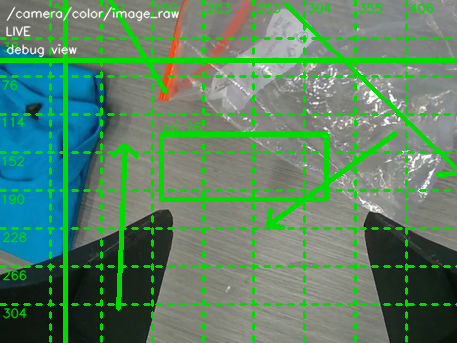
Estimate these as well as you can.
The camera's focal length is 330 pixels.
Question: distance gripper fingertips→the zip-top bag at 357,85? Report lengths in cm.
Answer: About 21.0 cm.

